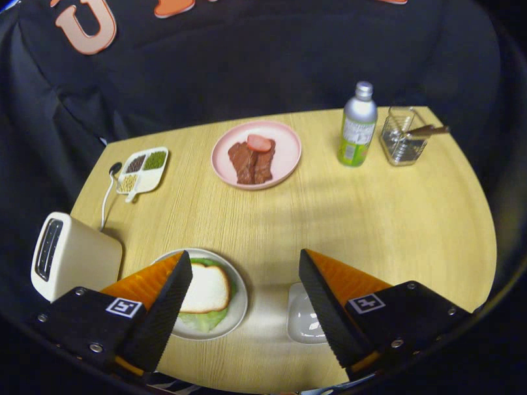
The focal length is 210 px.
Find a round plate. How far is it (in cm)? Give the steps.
Pixel: (274, 130)
Edge pixels: (211, 155), (301, 155)
Apparent size = 301 - 211 = 90 px
Real size ≈ 21.4 cm
Depth = focal length * real size / apparent size = 210 * 21.4 / 90 = 49.9 cm
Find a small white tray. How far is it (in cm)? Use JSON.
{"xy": [147, 176], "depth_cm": 53.1}
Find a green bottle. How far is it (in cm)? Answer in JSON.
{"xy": [361, 109], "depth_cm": 29.3}
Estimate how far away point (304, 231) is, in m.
0.353
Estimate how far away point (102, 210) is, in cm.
48.3
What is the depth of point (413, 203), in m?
0.318
